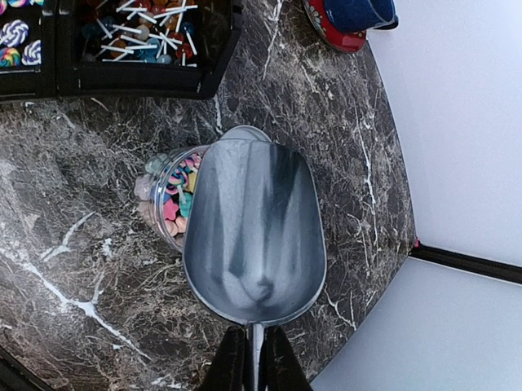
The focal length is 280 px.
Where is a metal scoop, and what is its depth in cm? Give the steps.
Pixel: (254, 254)
Opposite edges: (182, 257), (324, 274)
Size in the image = sqrt((324 - 182)^2 + (274 - 257)^2) = 143 px
Physical size: about 6.0 cm
Depth = focal length * physical size / size in the image = 280 * 6.0 / 143 = 11.7 cm
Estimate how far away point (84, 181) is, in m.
0.225
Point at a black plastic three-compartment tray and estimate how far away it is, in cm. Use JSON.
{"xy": [62, 75], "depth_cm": 14.2}
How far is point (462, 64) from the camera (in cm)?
35.2
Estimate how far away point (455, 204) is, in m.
0.522
